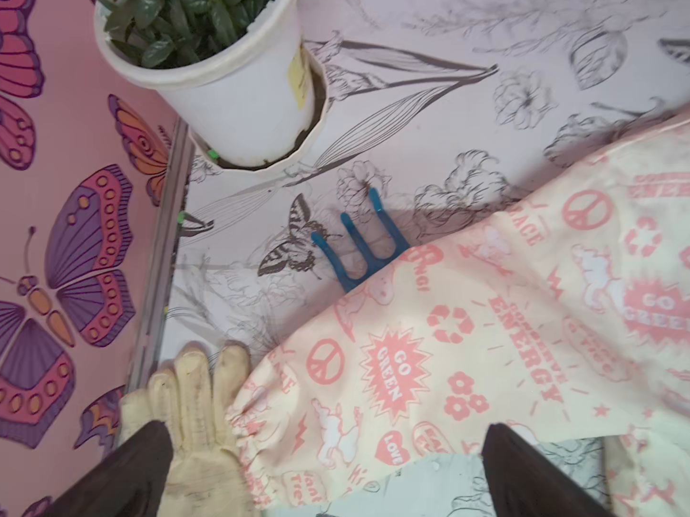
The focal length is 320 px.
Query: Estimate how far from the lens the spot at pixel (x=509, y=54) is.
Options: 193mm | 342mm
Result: 342mm
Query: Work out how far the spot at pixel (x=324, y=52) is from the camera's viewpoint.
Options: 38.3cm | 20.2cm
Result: 38.3cm
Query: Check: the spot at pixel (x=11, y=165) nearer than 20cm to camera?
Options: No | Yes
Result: No
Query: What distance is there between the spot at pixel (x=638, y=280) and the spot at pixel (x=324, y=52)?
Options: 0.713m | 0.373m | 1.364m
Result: 0.373m
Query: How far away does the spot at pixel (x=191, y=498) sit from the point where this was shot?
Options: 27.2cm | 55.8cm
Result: 27.2cm
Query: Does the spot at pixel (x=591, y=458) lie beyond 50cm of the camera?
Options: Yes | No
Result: No
